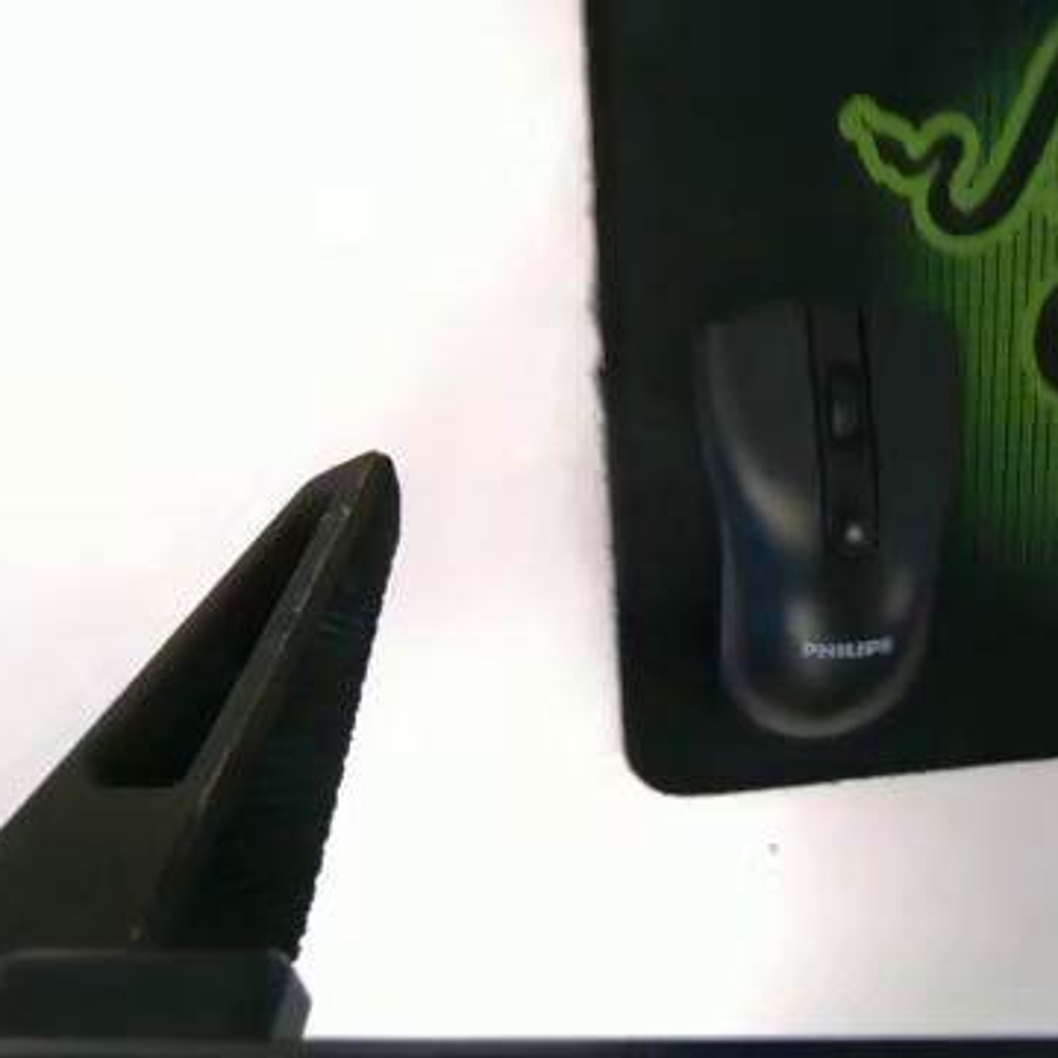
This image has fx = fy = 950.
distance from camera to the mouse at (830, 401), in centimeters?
22.3 cm.
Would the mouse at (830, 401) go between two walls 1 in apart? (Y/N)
N.
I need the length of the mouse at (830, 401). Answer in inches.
4.3 in.
